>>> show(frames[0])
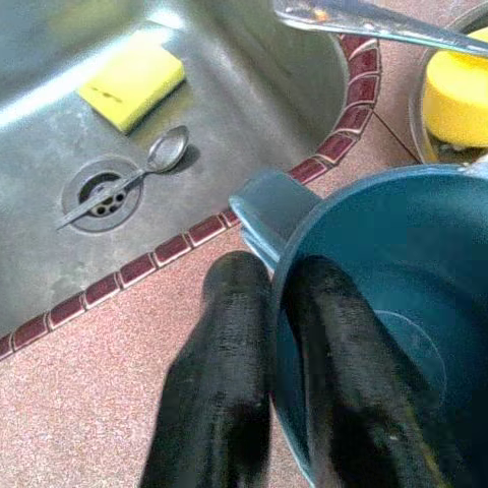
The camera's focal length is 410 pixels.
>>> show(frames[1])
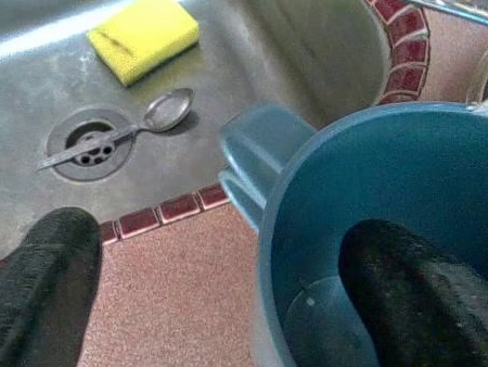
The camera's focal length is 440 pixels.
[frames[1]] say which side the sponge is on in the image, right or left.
Left

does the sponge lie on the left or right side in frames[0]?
Left

